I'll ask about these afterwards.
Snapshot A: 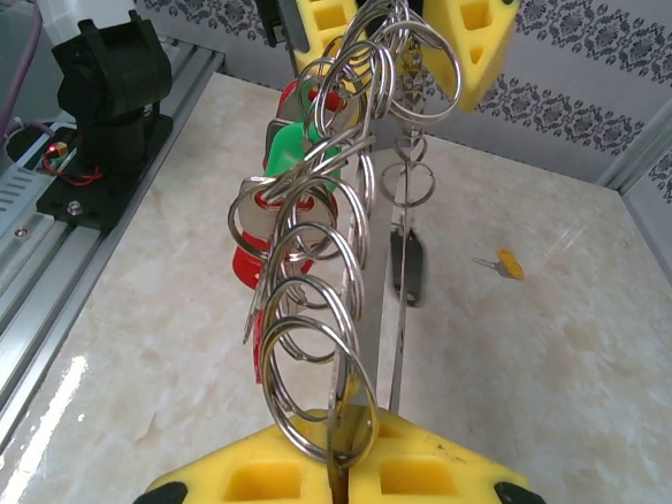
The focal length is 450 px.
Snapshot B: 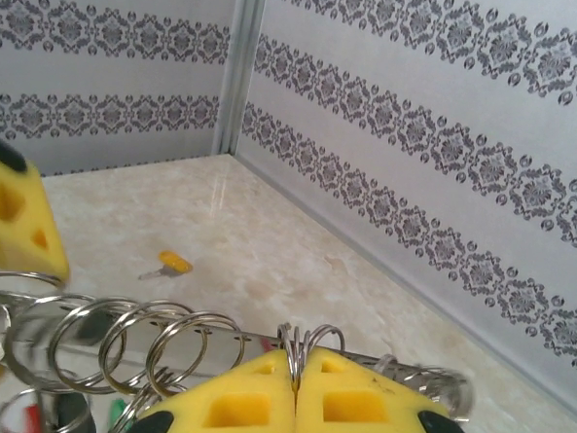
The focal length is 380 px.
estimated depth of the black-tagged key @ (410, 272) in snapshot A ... 50.9 cm
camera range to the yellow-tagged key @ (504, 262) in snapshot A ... 56.3 cm
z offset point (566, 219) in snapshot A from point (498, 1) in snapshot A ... 51.6 cm
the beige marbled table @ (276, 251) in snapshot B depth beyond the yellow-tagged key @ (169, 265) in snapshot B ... 8.3 cm
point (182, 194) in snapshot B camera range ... 64.2 cm
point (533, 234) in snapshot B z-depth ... 47.2 cm
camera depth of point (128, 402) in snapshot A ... 33.5 cm
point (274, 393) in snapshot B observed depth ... 6.9 cm
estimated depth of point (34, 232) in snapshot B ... 12.0 cm
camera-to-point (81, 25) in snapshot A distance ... 36.8 cm
